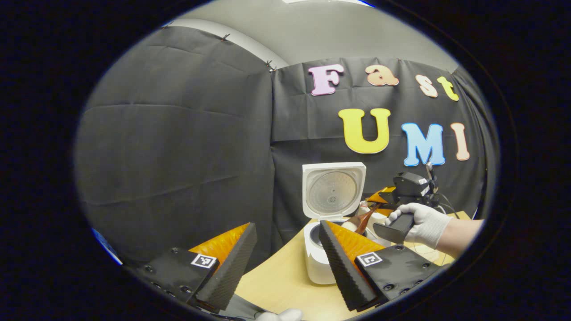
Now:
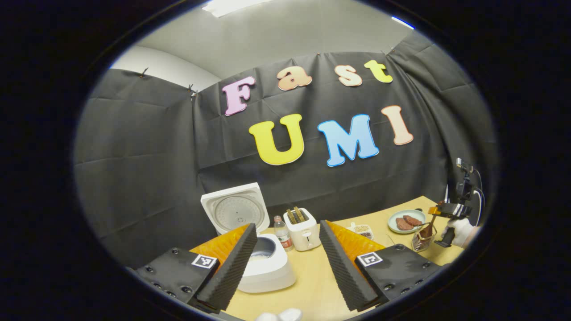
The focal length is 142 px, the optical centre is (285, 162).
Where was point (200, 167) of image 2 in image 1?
[275, 140]
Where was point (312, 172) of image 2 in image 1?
[388, 167]
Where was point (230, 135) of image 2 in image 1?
[316, 114]
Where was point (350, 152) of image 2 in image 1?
[424, 156]
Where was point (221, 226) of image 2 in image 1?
[310, 203]
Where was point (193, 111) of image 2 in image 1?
[273, 84]
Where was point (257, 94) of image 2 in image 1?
[346, 82]
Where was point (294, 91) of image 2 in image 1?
[383, 88]
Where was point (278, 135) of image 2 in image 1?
[366, 125]
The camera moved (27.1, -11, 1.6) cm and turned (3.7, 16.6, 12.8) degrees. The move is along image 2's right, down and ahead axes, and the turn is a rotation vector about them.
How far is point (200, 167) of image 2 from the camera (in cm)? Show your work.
Same point in image 1: (275, 140)
Lens distortion: too large to triangulate
Depth ≈ 103.6 cm
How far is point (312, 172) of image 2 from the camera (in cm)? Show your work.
Same point in image 1: (388, 167)
Lens distortion: too large to triangulate
Depth ≈ 91.7 cm
